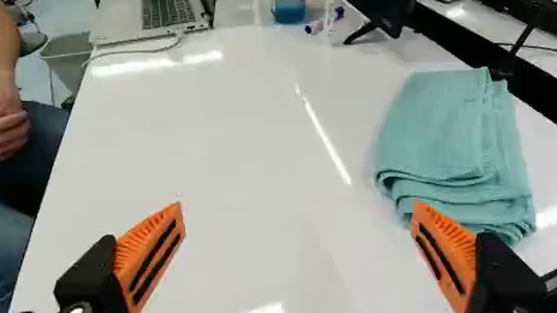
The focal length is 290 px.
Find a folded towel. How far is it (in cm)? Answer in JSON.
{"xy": [450, 148], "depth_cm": 29.5}
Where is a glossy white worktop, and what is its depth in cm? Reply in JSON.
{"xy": [247, 123], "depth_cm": 37.6}
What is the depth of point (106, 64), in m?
0.494
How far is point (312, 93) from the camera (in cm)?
42.2
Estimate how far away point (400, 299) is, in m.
0.223
